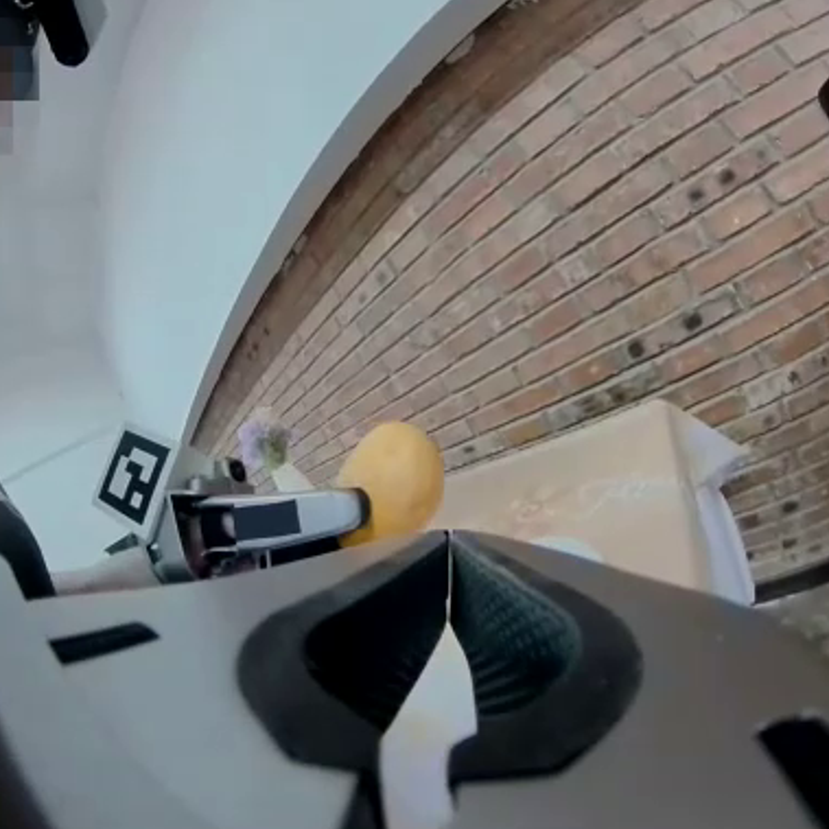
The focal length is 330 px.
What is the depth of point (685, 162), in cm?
41.1
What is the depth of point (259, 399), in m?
1.27
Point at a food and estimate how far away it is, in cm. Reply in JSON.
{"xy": [390, 477], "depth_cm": 19.4}
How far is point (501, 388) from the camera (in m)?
0.72
